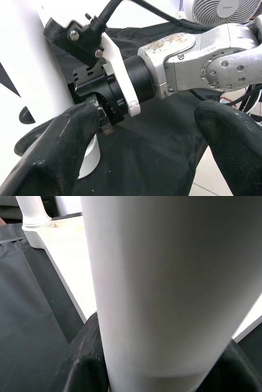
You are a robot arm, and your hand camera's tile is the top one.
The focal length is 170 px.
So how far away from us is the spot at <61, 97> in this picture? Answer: It's roughly 14.0 cm from the lens.
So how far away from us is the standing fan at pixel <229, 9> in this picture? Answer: It's roughly 44.0 cm from the lens.
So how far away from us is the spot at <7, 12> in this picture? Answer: It's roughly 10.2 cm from the lens.
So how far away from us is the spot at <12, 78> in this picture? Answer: It's roughly 12.3 cm from the lens.
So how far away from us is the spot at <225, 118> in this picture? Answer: It's roughly 7.6 cm from the lens.
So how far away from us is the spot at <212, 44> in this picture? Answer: It's roughly 14.1 cm from the lens.
